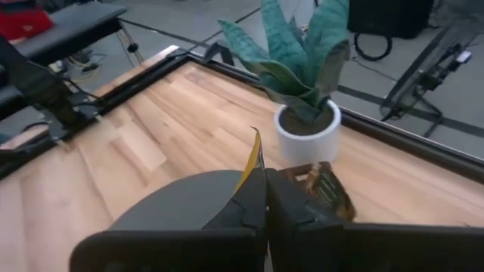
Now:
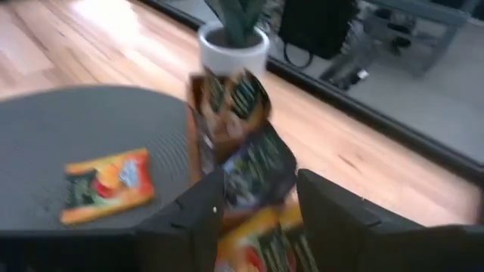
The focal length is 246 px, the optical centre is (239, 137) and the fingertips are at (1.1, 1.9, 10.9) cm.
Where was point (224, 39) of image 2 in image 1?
[297, 121]
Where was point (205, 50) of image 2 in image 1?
[282, 138]
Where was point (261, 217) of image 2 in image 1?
out of view
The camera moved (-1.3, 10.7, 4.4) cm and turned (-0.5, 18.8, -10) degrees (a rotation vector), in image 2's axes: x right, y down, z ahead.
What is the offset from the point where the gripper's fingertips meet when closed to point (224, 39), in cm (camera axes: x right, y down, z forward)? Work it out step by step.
Match in image 1: (297, 121)
Lens distortion: small
Without the rotation = (297, 121) rotated by (0.5, -18.8, 10) degrees = (218, 122)
Disparity in y = 122 - 39 = 83 px
Pixels from centre = 122 - 137 = -15 px
Depth = (focal length · move down - pixels from centre · move ahead) / disparity = (246 · 10.7 - (-15) · 4.4) / 83 = (2632.2 - (-66)) / 83 = 2698.2 / 83 = 32.5 cm
Right of the camera ≈ -2.0 cm
Down from the camera ≈ -13.1 cm
From the fingertips = (right, down, depth) - fingertips = (-2.0, -13.1, 32.5) - (1.1, 1.9, 10.9) = (-3.1, -15.0, 21.6) cm
If I closed now, would that point be between the fingertips? no
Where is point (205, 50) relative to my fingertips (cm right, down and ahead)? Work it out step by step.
Match in image 1: (282, 138)
Lens distortion: small
Without the rotation = (282, 138) rotated by (0.5, -18.8, 10) degrees = (200, 136)
Disparity in y = 136 - 50 = 86 px
Pixels from centre = 136 - 137 = -1 px
Depth = (focal length · move down - pixels from centre · move ahead) / disparity = (246 · 10.7 - (-1) · 4.4) / 86 = (2632.2 - (-4.4)) / 86 = 2636.6 / 86 = 30.7 cm
Right of the camera ≈ -4.3 cm
Down from the camera ≈ -11.0 cm
From the fingertips = (right, down, depth) - fingertips = (-4.3, -11.0, 30.7) - (1.1, 1.9, 10.9) = (-5.4, -12.9, 19.8) cm
If I closed now, would that point be between the fingertips? no
